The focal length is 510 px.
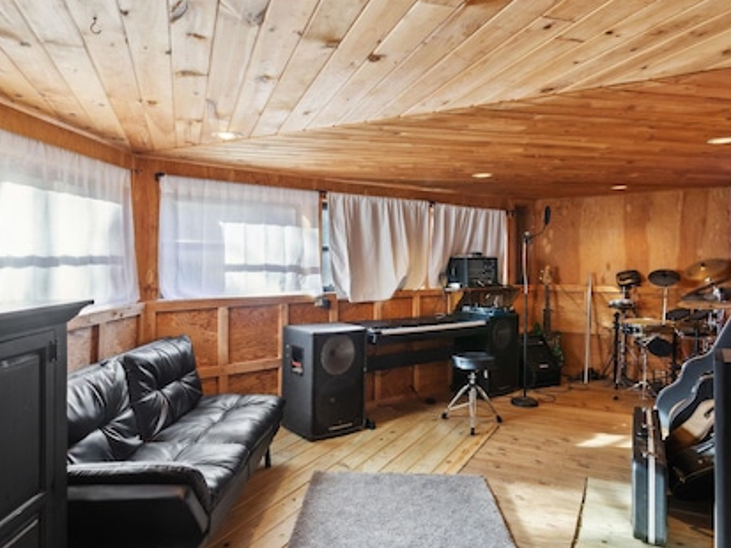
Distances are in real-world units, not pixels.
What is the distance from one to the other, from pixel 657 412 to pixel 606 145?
1759 millimetres

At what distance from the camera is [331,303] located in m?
4.90

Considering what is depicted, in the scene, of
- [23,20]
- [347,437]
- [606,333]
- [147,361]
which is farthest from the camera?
[606,333]

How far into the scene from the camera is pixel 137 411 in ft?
9.73

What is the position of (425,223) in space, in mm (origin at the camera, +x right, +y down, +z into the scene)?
(650, -531, 5515)

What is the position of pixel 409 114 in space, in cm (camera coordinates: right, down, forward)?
(23, -83, 270)

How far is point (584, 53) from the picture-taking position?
1897mm

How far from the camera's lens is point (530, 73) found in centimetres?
211

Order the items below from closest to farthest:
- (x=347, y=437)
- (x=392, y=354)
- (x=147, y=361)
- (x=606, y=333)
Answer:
1. (x=147, y=361)
2. (x=347, y=437)
3. (x=392, y=354)
4. (x=606, y=333)

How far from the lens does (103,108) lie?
8.89 ft

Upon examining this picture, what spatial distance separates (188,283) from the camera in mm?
4083

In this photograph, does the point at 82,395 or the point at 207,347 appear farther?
the point at 207,347

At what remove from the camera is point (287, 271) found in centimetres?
461

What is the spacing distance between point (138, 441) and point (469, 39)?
2581 millimetres

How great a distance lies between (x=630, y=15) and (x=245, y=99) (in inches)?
66.0

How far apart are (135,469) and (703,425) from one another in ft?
9.06

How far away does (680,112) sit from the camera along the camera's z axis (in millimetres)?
2636

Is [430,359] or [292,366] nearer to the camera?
[292,366]

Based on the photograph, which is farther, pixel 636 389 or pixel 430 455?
pixel 636 389

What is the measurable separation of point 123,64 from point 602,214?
17.7ft

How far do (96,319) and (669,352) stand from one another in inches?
202

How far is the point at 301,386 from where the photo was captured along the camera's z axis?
4098 mm

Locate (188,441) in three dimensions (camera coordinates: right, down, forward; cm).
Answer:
(-101, 96, 291)
